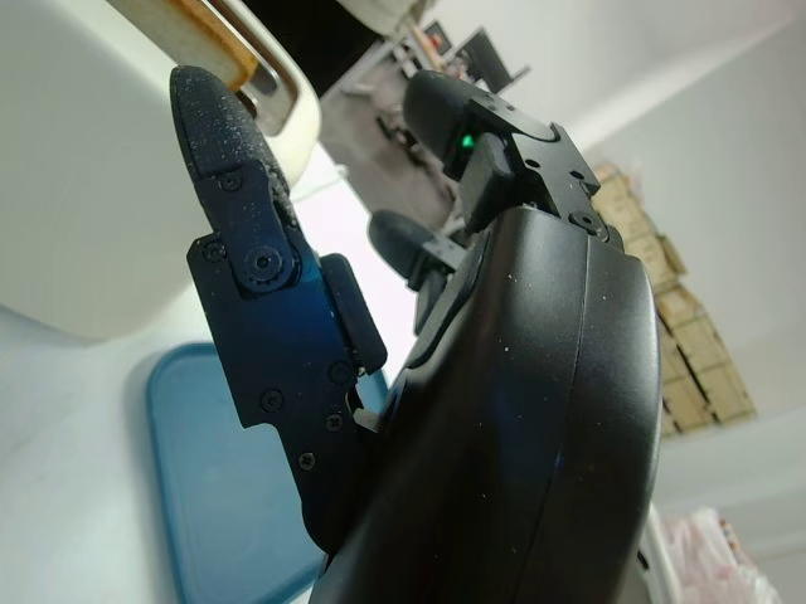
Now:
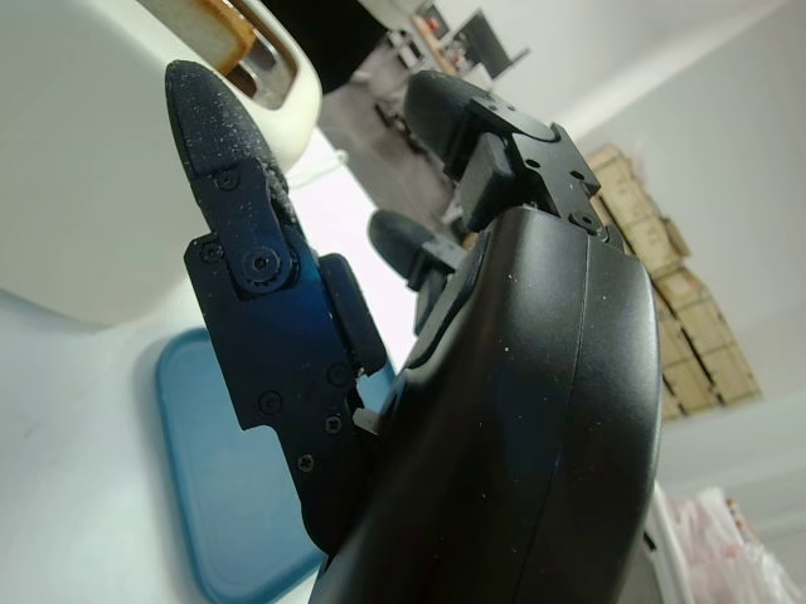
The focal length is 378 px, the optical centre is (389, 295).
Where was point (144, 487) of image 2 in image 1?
[131, 504]
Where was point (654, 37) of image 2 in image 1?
[653, 58]
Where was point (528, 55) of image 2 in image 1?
[528, 73]
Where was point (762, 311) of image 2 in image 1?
[757, 330]
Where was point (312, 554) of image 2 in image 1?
[304, 570]
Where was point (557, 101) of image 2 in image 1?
[557, 117]
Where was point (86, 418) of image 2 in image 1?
[76, 433]
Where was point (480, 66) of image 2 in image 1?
[481, 82]
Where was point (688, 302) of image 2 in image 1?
[683, 320]
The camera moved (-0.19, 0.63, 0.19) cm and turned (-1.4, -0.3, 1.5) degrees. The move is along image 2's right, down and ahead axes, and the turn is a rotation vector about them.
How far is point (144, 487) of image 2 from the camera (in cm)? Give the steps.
Same point in image 1: (131, 504)
Lens distortion: small
Without the rotation = (131, 504) rotated by (1.4, 0.3, -1.5) degrees = (143, 498)
Disparity in y = 498 − 487 = 11 px
Pixels from centre = 498 − 295 = 203 px
Depth = (focal length × move down − pixels from centre × move ahead) / disparity = (378 × 0.63 − 203 × 0.19) / 11 = (238.14 − 38.57) / 11 = 199.57 / 11 = 18.1 cm
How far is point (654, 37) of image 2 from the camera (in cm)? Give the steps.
Same point in image 1: (653, 58)
Lens distortion: small
Without the rotation = (653, 58) rotated by (1.4, 0.3, -1.5) degrees = (654, 37)
Disparity in x = 654 − 654 = 0 px, too small to triangulate
Depth ≈ 342.7 cm
